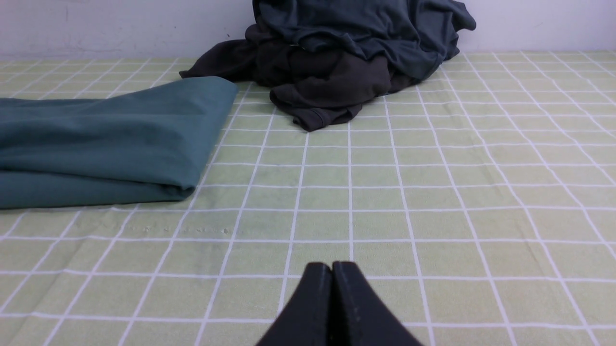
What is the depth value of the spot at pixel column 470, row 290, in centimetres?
30.8
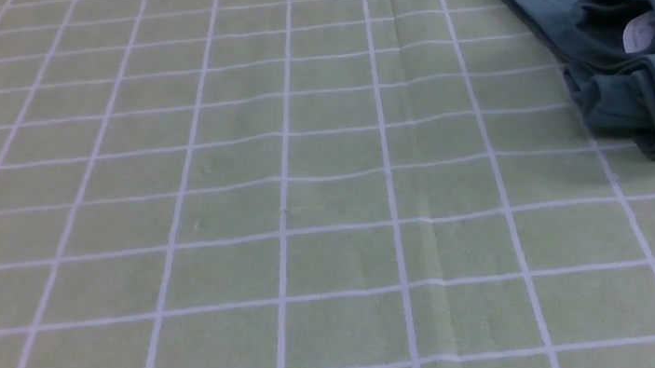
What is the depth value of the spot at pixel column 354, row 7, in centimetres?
52.8
